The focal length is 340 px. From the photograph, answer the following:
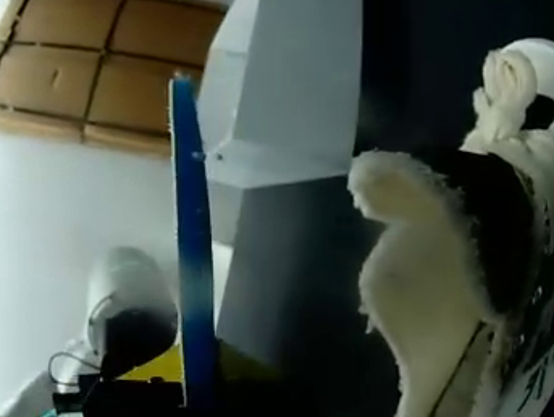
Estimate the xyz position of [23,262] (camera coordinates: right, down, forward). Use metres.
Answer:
(-1.098, 0.234, 1.190)

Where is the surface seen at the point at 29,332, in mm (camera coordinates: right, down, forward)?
(-1092, 565, 1178)

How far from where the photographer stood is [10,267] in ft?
3.81

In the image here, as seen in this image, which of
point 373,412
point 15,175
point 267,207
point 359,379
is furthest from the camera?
point 15,175

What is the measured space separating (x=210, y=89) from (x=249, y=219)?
0.28m

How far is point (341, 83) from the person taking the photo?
375mm

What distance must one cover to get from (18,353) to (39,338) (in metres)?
0.15

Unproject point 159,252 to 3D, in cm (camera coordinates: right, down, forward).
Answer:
(-51.4, 19.5, 143.3)

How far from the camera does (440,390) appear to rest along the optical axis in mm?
171

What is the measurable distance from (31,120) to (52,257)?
619 millimetres

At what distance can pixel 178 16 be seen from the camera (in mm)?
1387

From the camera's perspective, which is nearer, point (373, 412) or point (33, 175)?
point (373, 412)

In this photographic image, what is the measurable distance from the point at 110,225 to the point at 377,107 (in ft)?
4.30

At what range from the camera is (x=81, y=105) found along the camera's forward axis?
1.23 metres

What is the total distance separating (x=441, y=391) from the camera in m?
0.17

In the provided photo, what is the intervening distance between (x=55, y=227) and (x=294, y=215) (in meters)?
1.25

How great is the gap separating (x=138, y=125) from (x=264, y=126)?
115.6 cm

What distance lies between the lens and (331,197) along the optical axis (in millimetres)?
406

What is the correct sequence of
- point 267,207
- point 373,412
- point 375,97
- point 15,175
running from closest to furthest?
point 373,412 → point 375,97 → point 267,207 → point 15,175

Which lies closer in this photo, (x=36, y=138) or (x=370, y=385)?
(x=370, y=385)

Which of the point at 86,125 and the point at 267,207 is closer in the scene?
the point at 267,207

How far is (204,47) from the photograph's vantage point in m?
1.42

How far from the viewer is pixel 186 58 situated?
1388 mm
